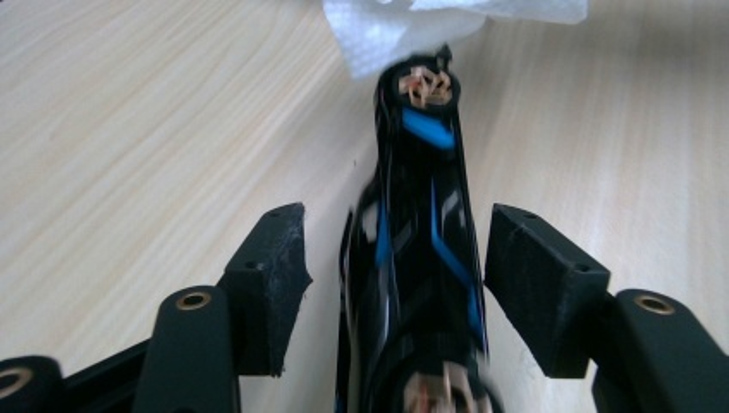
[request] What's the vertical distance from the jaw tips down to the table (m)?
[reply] The tips are 0.044 m up.
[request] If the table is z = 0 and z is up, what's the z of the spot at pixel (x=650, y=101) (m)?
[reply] It's 0.000 m up.
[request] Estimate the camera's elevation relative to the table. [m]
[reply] It's 0.142 m up.
